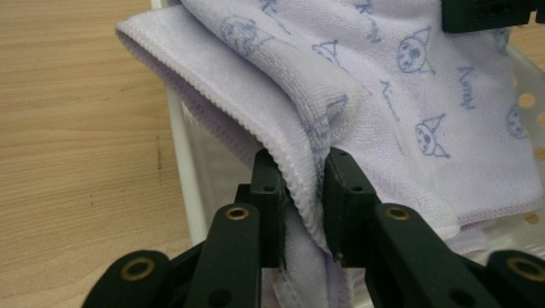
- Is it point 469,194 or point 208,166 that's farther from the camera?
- It's point 208,166.
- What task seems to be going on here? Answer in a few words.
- Gripping a cloth in a basket
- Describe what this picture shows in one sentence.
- A black robotic gripper is holding a pale lavender towel with blue cartoon prints, which lies in a white basket on a wooden surface.
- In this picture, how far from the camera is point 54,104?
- I'd estimate 0.212 meters.
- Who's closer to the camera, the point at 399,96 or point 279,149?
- Going with point 279,149.
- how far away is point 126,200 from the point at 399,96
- My estimate is 0.179 meters.
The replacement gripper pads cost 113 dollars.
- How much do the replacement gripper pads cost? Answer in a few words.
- 113 dollars
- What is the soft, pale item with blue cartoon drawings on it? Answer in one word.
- Towel
